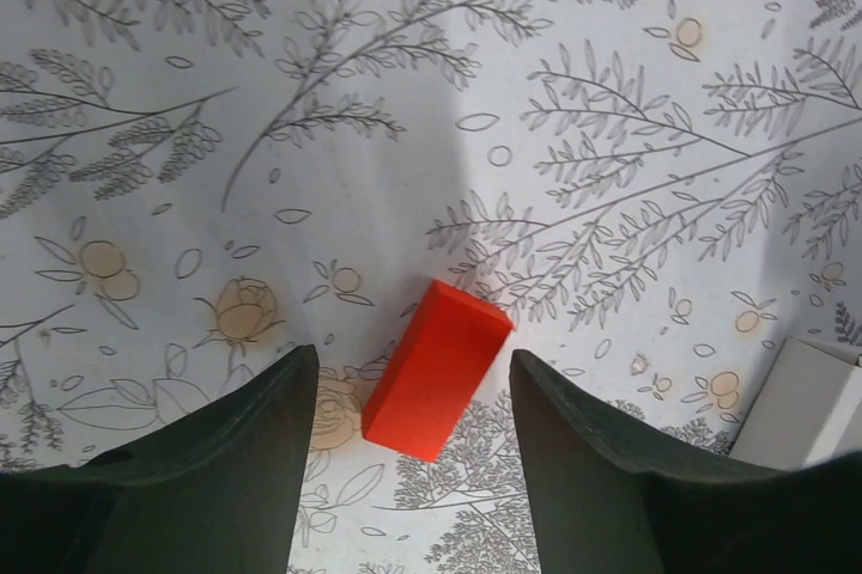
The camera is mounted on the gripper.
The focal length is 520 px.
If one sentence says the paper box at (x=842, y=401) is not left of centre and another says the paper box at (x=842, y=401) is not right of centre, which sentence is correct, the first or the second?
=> the first
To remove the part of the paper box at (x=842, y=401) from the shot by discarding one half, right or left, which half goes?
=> right
